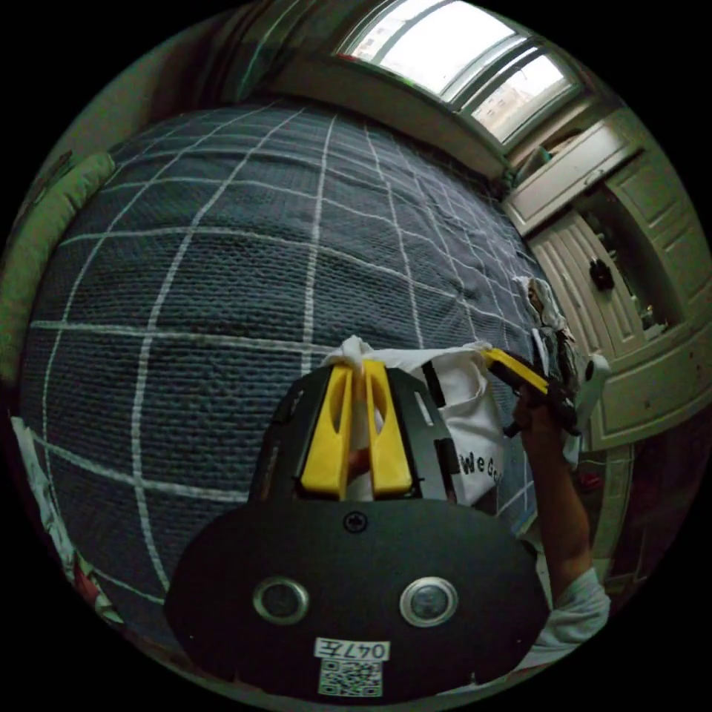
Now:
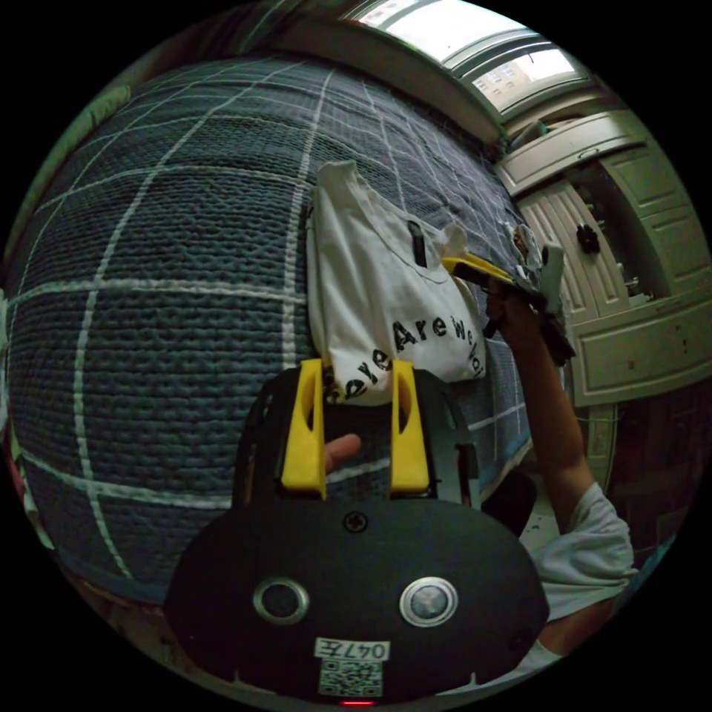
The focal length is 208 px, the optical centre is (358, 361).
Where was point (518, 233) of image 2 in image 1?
[533, 288]
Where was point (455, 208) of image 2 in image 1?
[469, 291]
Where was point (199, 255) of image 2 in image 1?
[227, 465]
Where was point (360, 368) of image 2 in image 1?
hidden
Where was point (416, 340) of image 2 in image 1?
hidden
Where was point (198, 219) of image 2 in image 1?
[214, 421]
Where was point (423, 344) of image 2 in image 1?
hidden
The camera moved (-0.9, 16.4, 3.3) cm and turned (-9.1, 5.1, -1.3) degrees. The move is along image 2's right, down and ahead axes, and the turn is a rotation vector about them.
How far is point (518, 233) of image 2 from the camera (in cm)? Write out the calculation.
Match in image 1: (533, 288)
Lens distortion: too large to triangulate
Estimated depth ≈ 68.5 cm
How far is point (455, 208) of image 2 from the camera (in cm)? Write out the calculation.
Match in image 1: (469, 291)
Lens distortion: too large to triangulate
Estimated depth ≈ 44.4 cm
